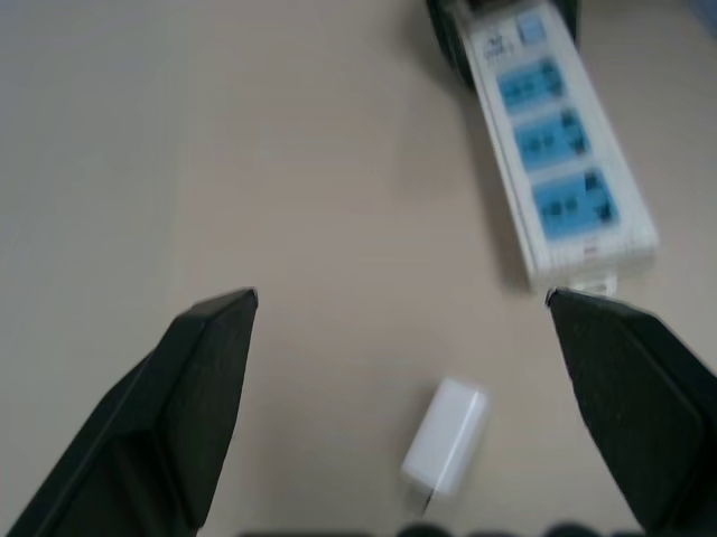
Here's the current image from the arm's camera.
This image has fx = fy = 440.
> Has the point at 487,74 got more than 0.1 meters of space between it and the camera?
Yes
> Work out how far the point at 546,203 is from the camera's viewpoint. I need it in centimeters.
I'd say 21.4 centimeters.
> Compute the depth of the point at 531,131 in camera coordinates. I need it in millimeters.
Roughly 230 millimeters.
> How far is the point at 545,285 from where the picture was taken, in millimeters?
Estimated at 216 millimeters.
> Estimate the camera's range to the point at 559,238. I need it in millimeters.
It's about 206 millimeters away.
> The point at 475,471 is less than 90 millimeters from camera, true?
No
